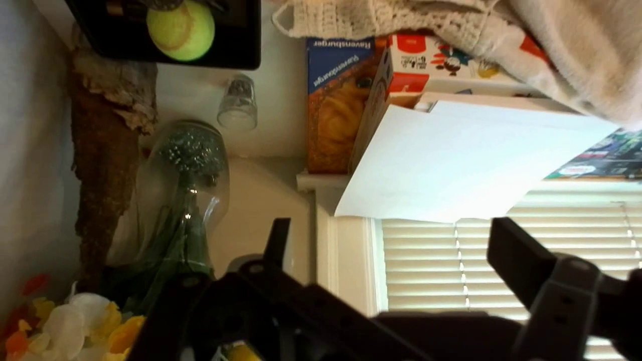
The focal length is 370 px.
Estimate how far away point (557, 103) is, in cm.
37.1
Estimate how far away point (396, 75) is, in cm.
34.5
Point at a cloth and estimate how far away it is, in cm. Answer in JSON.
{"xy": [583, 29], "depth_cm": 34.2}
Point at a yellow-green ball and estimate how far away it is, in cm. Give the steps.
Location: (181, 26)
Endpoints: (152, 40), (213, 23)
Apparent size = √((213 - 152)² + (40 - 23)²) = 63 px
Real size ≈ 6.0 cm
Depth = focal length × real size / apparent size = 370 × 6.0 / 63 = 35.2 cm
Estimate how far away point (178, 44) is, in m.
0.352
